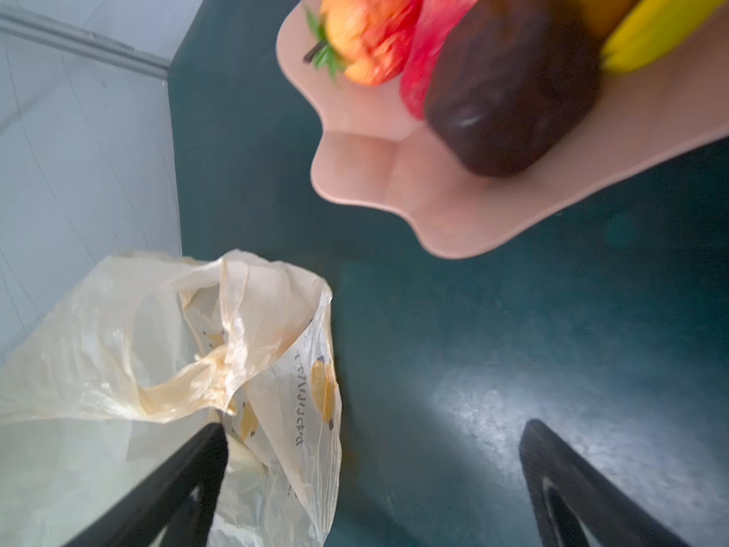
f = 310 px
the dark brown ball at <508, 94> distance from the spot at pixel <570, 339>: 114 millimeters
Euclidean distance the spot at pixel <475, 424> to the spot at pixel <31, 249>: 736 millimeters
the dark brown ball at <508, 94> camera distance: 102 millimeters
